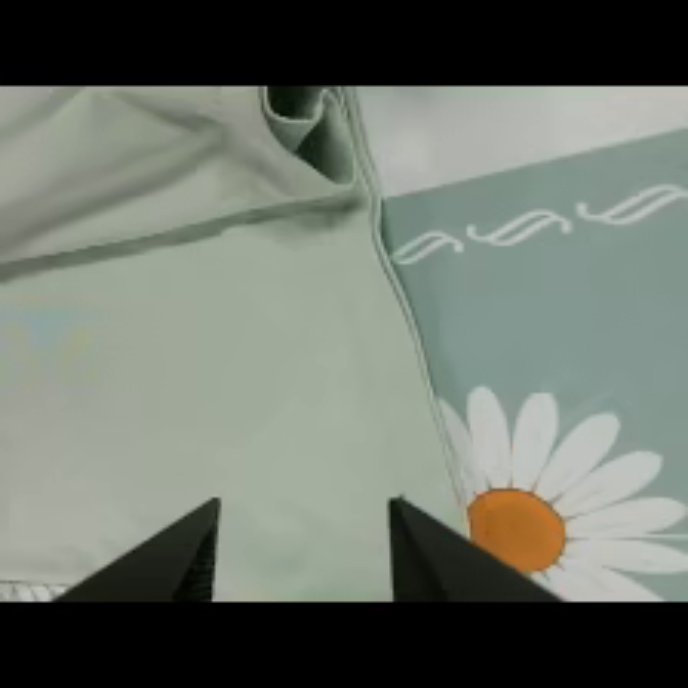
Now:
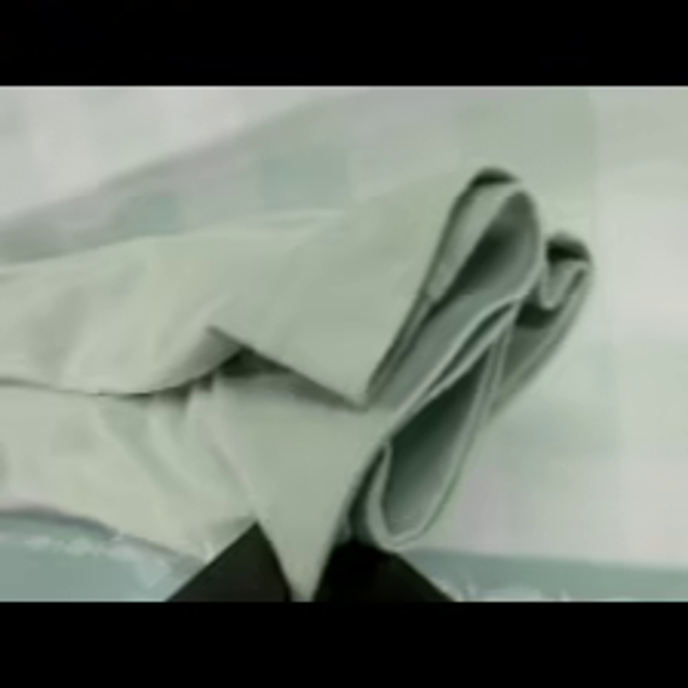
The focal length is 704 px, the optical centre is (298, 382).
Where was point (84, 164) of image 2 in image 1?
out of view
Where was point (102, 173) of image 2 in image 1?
out of view
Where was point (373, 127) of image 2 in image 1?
out of view
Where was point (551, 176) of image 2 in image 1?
out of view
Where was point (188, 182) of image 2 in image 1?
out of view
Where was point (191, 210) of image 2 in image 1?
out of view
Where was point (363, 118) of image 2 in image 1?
out of view
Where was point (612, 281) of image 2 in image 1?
out of view
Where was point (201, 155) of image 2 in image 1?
out of view
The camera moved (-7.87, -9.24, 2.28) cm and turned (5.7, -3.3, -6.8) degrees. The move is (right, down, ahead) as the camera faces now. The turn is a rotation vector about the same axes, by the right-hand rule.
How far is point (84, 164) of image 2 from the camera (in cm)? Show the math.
In image 1: out of view, so can't triangulate
Depth ≈ 30.1 cm
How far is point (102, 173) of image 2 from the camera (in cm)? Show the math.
In image 1: out of view, so can't triangulate
Depth ≈ 29.8 cm
